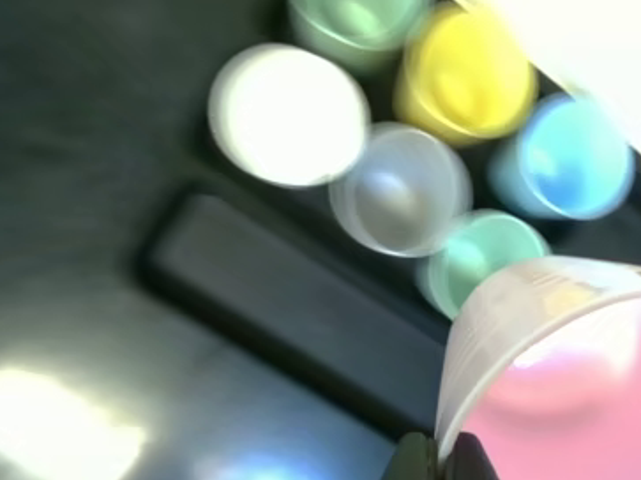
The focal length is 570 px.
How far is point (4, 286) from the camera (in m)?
0.362
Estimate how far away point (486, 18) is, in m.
0.344
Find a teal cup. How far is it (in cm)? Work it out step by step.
Position in the image: (484, 256)
Endpoints: (424, 292), (525, 223)
Apparent size = √((525 - 424)² + (292 - 223)²) = 122 px
True size ≈ 7.6 cm
Distance = focal length · true size / apparent size = 570 · 7.6 / 122 = 35.5 cm
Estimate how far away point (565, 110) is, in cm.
36.2
